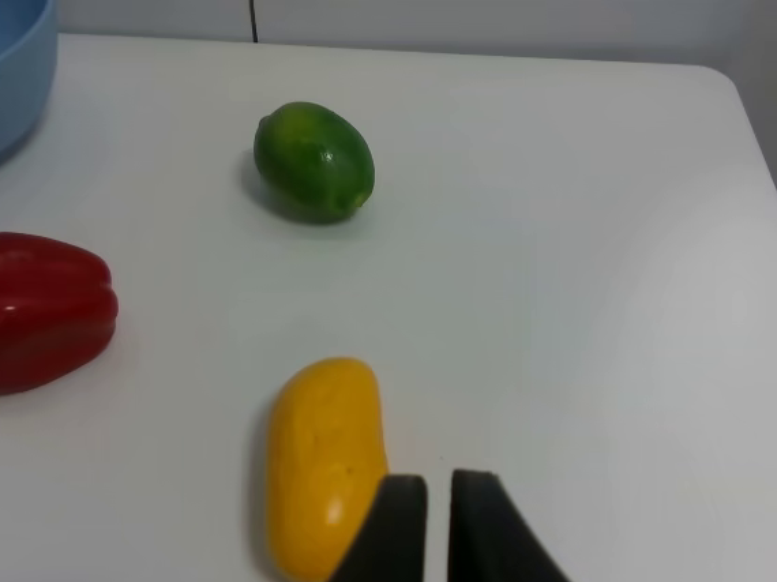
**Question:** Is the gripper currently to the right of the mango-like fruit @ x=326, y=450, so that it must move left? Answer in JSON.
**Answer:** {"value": true}

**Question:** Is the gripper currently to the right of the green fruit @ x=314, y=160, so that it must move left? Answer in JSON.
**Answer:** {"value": true}

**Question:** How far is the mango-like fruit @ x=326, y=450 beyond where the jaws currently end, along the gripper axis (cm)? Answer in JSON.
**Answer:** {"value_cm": 23.0}

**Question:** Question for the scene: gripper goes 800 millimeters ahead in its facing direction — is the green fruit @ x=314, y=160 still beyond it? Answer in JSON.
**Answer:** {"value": false}

